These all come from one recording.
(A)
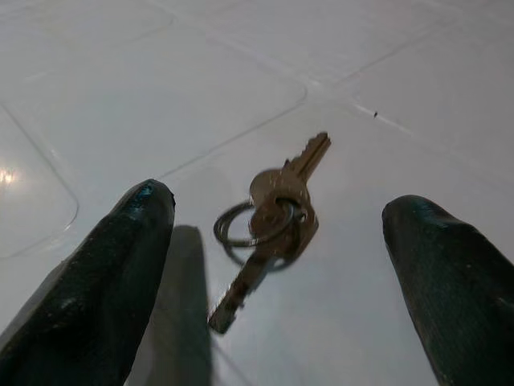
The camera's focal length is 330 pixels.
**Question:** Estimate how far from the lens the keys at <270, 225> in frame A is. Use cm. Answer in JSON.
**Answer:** {"answer_cm": 10.7}

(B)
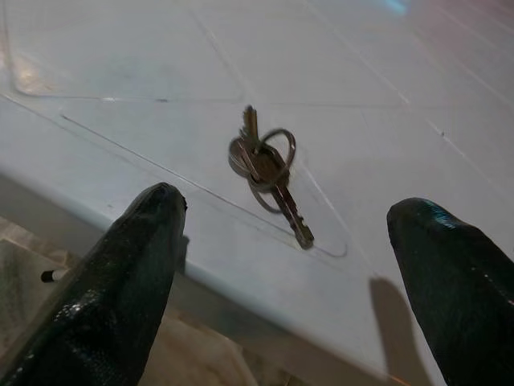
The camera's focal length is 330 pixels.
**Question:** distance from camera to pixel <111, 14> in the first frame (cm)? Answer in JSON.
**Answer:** {"answer_cm": 21.9}

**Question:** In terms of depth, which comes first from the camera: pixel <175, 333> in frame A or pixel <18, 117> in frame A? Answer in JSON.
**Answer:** {"answer": "pixel <175, 333> in frame A"}

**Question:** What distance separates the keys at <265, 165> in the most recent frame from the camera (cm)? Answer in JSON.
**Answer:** {"answer_cm": 14.1}

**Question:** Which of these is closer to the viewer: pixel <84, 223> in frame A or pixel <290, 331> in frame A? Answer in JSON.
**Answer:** {"answer": "pixel <290, 331> in frame A"}

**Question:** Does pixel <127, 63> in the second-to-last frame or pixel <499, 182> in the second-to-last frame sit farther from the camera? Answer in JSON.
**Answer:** {"answer": "pixel <127, 63> in the second-to-last frame"}

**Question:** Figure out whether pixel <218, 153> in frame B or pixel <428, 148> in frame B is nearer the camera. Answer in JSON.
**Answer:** {"answer": "pixel <218, 153> in frame B"}

